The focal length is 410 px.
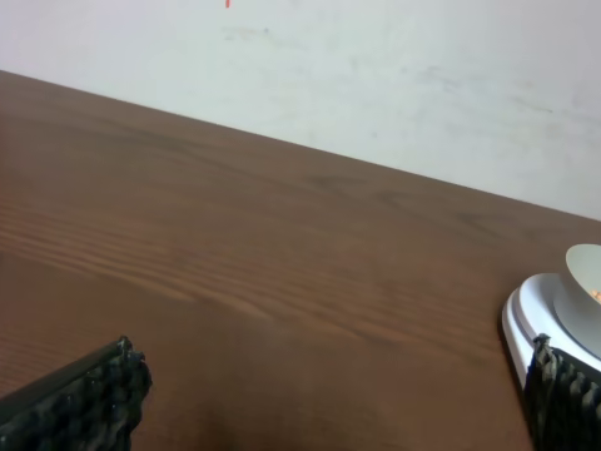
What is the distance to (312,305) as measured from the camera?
342 mm

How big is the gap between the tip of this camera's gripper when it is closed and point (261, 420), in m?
0.183

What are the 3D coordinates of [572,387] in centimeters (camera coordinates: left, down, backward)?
(-5.5, 3.3, -7.7)

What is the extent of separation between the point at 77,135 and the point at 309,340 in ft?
1.283

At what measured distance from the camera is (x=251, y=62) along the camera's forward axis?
0.570 metres

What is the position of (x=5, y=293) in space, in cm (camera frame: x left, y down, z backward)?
(20.5, 4.8, -30.3)

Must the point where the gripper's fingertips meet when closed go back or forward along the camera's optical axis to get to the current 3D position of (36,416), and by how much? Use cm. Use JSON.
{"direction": "back", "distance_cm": 2.5}

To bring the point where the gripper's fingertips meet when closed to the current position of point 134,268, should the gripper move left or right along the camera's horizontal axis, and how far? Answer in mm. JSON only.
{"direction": "left", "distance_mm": 142}

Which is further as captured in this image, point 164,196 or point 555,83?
point 555,83

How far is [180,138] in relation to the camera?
558 mm

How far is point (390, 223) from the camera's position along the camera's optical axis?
18.59 inches

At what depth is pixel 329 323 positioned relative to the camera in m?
0.327

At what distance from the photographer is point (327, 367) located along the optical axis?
292mm

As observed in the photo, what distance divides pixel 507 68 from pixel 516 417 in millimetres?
439

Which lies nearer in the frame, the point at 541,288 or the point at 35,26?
the point at 541,288

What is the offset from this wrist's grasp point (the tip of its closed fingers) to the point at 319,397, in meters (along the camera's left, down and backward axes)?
(-0.005, 0.081, -0.177)

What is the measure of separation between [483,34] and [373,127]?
18.6cm

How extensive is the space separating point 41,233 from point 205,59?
334 mm

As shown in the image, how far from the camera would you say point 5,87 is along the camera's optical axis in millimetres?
589

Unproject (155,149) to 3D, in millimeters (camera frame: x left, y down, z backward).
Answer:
(176, -93, -519)

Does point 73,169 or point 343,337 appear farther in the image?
point 73,169

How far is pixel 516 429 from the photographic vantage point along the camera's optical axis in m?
0.272

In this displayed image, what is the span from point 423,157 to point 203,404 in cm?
47.1

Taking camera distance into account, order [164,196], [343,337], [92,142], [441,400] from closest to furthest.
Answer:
[441,400] → [343,337] → [164,196] → [92,142]

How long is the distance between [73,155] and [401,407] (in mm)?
427

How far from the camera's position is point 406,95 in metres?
0.556

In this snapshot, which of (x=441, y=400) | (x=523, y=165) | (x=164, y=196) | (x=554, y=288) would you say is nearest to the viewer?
(x=441, y=400)
